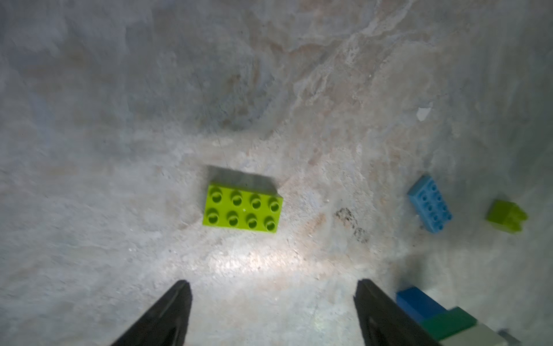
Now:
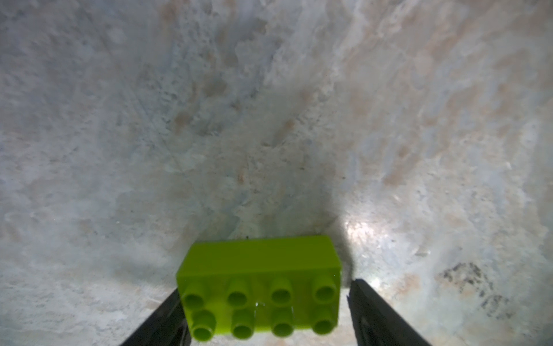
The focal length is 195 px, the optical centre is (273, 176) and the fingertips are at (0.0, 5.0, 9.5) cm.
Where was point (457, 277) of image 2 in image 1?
[342, 216]
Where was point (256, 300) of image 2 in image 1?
[243, 207]
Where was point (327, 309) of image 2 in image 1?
[274, 218]
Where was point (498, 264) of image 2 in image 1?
[357, 209]
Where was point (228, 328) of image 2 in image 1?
[226, 219]
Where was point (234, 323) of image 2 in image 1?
[230, 216]
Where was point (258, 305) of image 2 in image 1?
[243, 210]
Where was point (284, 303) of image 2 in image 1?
[256, 209]
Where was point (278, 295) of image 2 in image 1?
[255, 204]
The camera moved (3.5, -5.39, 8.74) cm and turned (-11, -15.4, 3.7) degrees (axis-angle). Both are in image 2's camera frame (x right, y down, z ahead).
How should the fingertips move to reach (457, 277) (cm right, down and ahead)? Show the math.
Match in image 1: (342, 216)
Lens distortion: small
Corrected for the turn = (342, 216) rotated by (11, 15.4, -3.7) degrees = (408, 174)
Parallax in y = 174 - 277 = -103 px
Pixels from centre = 174 - 176 = -2 px
Depth = (focal length * move down - pixels from centre * move ahead) / parallax = (195 * (-5.39) - (-2) * 8.74) / (-103) = (-1051.05 - (-17.48)) / (-103) = -1033.57 / (-103) = 10.0 cm
Right of the camera ≈ 9.5 cm
Down from the camera ≈ 4.9 cm
Offset = (right, down, depth) - fingertips = (9.5, 4.9, 10.0) - (0.0, 5.0, 9.5) = (9.5, -0.1, 0.5) cm
Is that point where the fingertips would close? no
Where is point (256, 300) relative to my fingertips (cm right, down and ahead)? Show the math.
Match in image 1: (243, 207)
Lens distortion: small
Corrected for the turn = (243, 207) rotated by (11, 15.4, -3.7) degrees = (297, 169)
Parallax in y = 169 - 300 = -131 px
Pixels from centre = 169 - 176 = -7 px
Depth = (focal length * move down - pixels from centre * move ahead) / parallax = (195 * (-5.39) - (-7) * 8.74) / (-131) = (-1051.05 - (-61.18)) / (-131) = -989.87 / (-131) = 7.6 cm
Right of the camera ≈ -0.7 cm
Down from the camera ≈ 4.5 cm
Offset = (right, down, depth) - fingertips = (-0.7, 4.5, 7.6) - (0.0, 5.0, 9.5) = (-0.7, -0.5, -1.9) cm
Is that point where the fingertips would close? maybe
